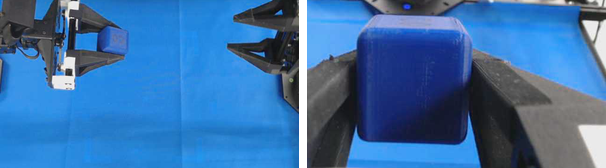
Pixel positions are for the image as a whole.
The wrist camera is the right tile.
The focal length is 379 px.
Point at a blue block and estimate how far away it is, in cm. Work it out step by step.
Position in the image: (414, 80)
Edges: (356, 77), (469, 81)
Apparent size = sqrt((469 - 356)**2 + (81 - 77)**2) = 113 px
Actual size ~ 3.8 cm
Distance from the camera = focal length * actual size / apparent size = 379 * 3.8 / 113 = 12.7 cm
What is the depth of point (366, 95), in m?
0.128
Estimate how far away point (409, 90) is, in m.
0.127
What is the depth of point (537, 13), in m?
0.665
